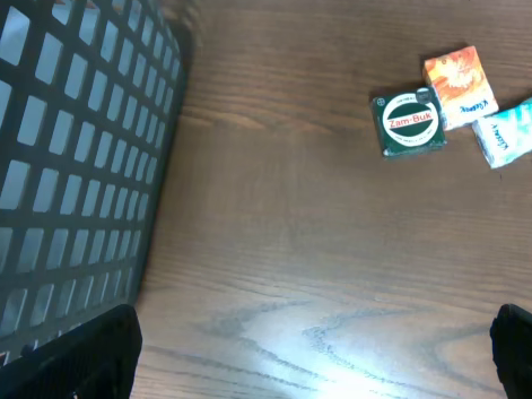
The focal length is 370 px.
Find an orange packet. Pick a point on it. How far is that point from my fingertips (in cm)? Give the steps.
Where the fingertips would meet: at (308, 326), depth ~ 9.5 cm
Orange packet: at (453, 71), depth ~ 37.2 cm
Forward = object depth - fingertip depth = 37.2 - 9.5 = 27.7 cm
Right of the fingertips ~ 14.4 cm
Down from the fingertips ~ -16.0 cm
Straight-line distance = sqrt(forward**2 + right**2 + down**2) = sqrt(27.7**2 + 14.4**2 + (-16.0)**2) = 35.1 cm
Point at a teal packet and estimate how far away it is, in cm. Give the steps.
Position in the image: (524, 128)
Opposite edges: (511, 109), (528, 151)
Span in the image = sqrt((528 - 511)**2 + (151 - 109)**2) = 45 px
True span ~ 4.4 cm
Depth = focal length * true span / span in the image = 370 * 4.4 / 45 = 36.2 cm
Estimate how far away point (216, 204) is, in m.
0.400
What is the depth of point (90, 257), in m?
0.274
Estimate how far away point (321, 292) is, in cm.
38.1
